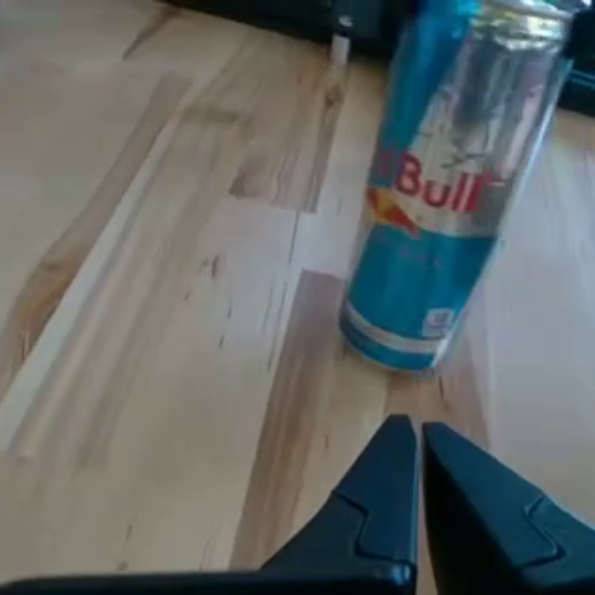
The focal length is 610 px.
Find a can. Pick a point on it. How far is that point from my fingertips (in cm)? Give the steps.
Where the fingertips would meet: pixel (432, 443), depth: about 10.9 cm
Can: pixel (481, 64), depth: about 16.8 cm
Ahead = object depth - fingertip depth = 16.8 - 10.9 = 5.9 cm
Right of the fingertips: about 1.9 cm
Down from the fingertips: about -9.5 cm
Straight-line distance = sqrt(ahead^2 + right^2 + down^2) = sqrt(5.9^2 + 1.9^2 + (-9.5)^2) = 11.3 cm
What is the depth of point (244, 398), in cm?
22.8
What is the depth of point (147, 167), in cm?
29.7
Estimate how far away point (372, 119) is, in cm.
37.0
